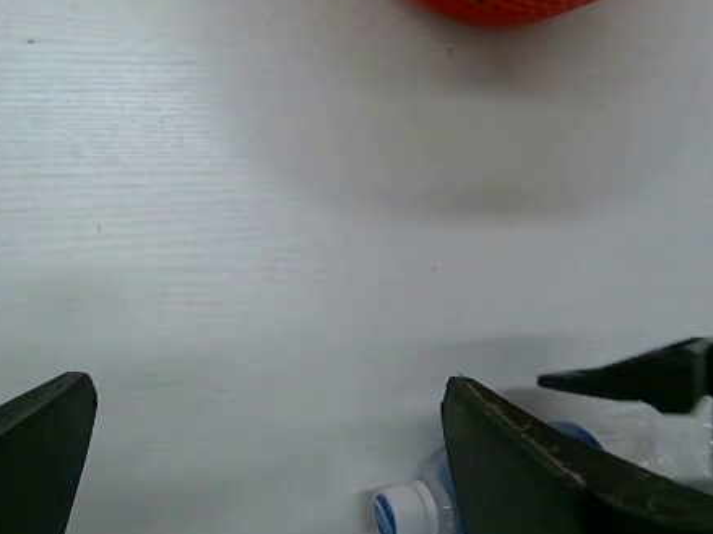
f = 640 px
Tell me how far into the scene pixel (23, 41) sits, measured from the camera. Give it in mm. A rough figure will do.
In camera coordinates, pixel (23, 41) has a depth of 269 millimetres.

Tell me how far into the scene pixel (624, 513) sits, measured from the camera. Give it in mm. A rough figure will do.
In camera coordinates, pixel (624, 513) has a depth of 72 millimetres.

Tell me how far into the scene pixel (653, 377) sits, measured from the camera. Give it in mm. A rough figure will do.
In camera coordinates, pixel (653, 377) has a depth of 268 millimetres.

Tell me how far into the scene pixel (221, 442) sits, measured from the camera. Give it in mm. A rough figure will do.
In camera coordinates, pixel (221, 442) has a depth of 298 millimetres.

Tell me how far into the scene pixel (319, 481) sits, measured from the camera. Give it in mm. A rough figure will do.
In camera coordinates, pixel (319, 481) has a depth of 319 millimetres.

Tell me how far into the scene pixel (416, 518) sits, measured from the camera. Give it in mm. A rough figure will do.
In camera coordinates, pixel (416, 518) has a depth of 318 millimetres.

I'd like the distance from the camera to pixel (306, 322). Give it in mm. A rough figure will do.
From where the picture was taken, pixel (306, 322) is about 318 millimetres away.

